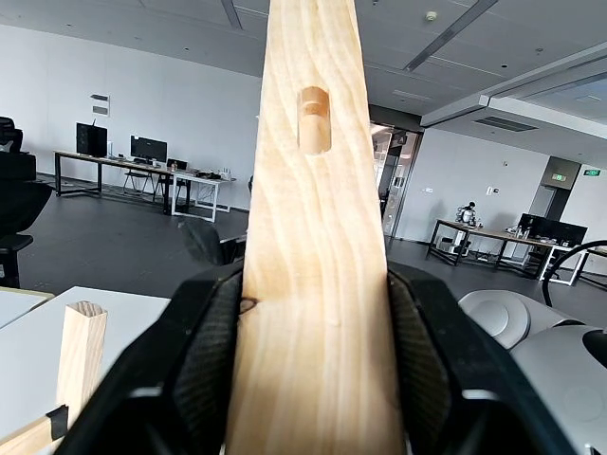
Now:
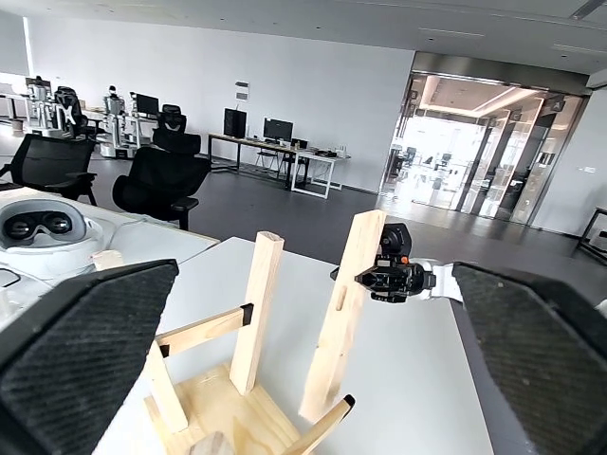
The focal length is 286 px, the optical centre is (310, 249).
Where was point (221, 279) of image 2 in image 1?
[49, 352]
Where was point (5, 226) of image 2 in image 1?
out of view
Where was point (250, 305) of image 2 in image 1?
[63, 408]
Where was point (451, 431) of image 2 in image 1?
out of view
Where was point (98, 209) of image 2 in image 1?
out of view
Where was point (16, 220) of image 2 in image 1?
out of view
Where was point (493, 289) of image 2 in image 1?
on the gripper
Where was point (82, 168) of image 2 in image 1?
out of view
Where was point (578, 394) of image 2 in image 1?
on the gripper
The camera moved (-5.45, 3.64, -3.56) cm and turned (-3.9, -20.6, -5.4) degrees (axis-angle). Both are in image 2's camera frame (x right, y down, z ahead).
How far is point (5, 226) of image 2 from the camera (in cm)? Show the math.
Same point in image 1: out of view, so can't triangulate
Estimated depth ≈ 63.7 cm
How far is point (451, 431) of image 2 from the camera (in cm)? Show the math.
Same point in image 1: out of view, so can't triangulate
Estimated depth ≈ 41.4 cm
